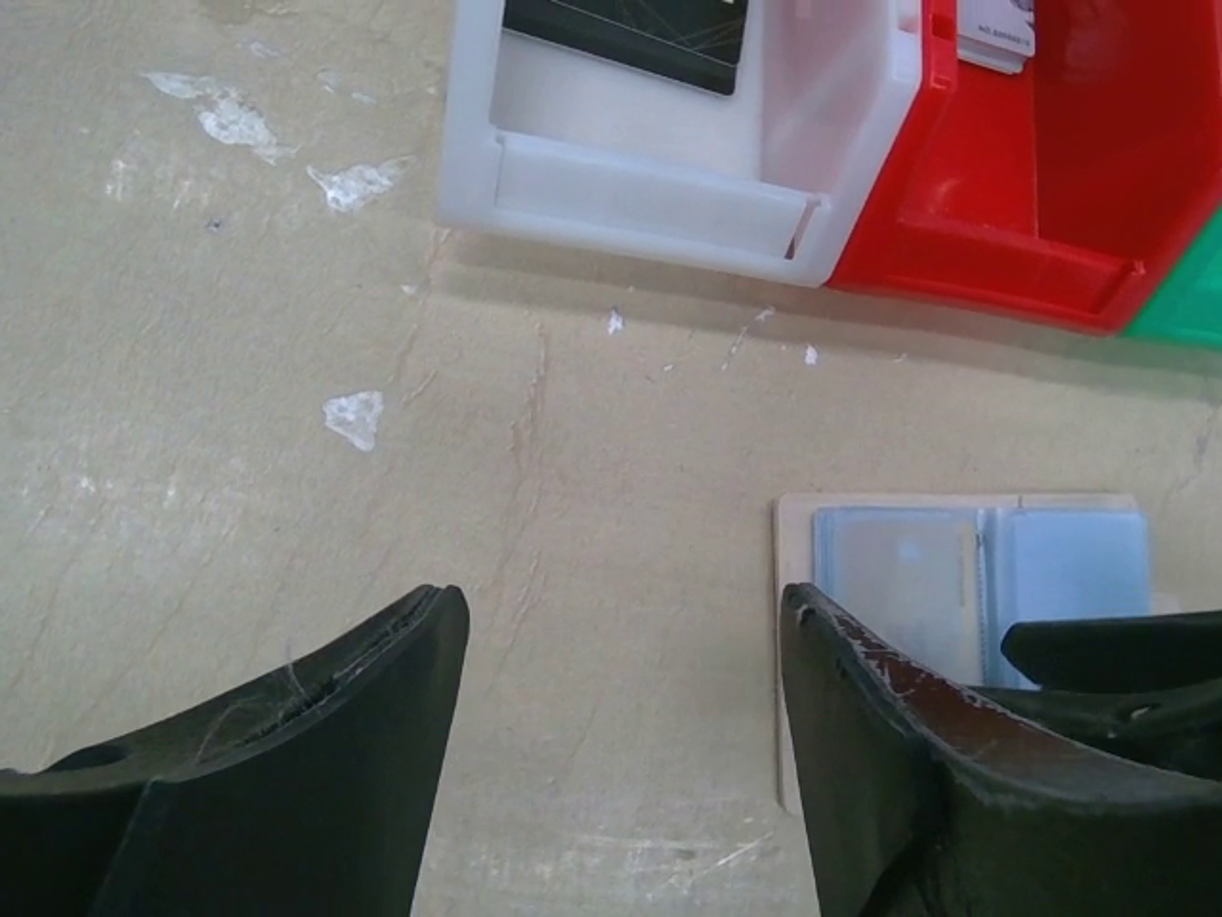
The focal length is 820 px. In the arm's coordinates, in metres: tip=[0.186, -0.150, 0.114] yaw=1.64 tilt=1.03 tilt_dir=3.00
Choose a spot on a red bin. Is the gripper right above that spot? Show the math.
Red bin: at (1062, 170)
Going straight down, the gripper lands at: (518, 602)
Offset right in the image ≈ 0.199 m
Offset up in the image ≈ 0.164 m
Image right, in the arm's axes = (cos(yaw), sin(yaw)) = (cos(1.64), sin(1.64)) = (-0.069, 0.998)
Image up, in the arm's axes = (-sin(yaw), cos(yaw)) = (-0.998, -0.069)
Move = offset right × image right + offset up × image up = 0.199 × (-0.069, 0.998) + 0.164 × (-0.998, -0.069) = (-0.177, 0.187) m
New position = tip + move = (0.186, -0.150) + (-0.177, 0.187) = (0.009, 0.037) m
Length of the move = √((-0.177)² + 0.187²) = 0.257 m
Lined up (within 0.02 m)? 0.257 ≥ 0.02, so no
